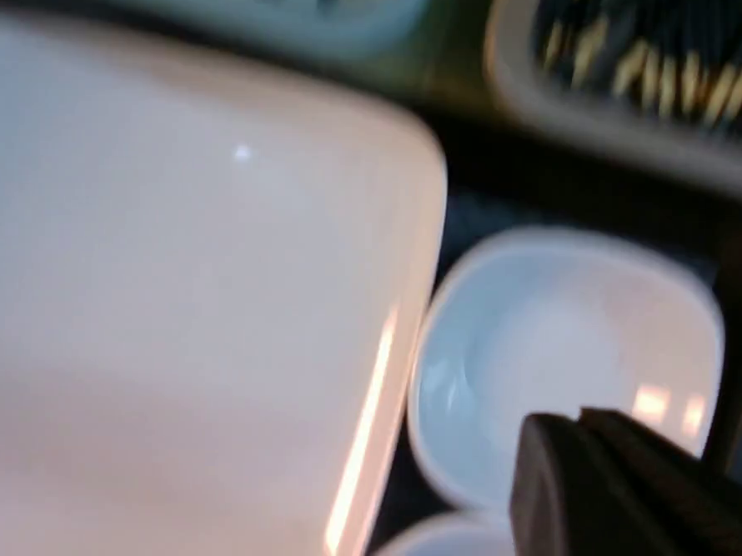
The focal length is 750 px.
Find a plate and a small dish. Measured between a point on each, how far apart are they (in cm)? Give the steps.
Plate: at (111, 290), depth ≈ 31.5 cm
Small dish: at (553, 331), depth ≈ 31.9 cm
Difference across the image ≈ 18.6 cm
Depth difference = 31.9 − 31.5 = 0.4 cm
Straight-line distance = √(difference across the image² + depth difference²) = √(18.6² + 0.4²) = 18.6 cm
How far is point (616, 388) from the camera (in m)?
0.321
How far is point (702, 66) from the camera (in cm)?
32.0
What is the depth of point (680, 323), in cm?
31.0
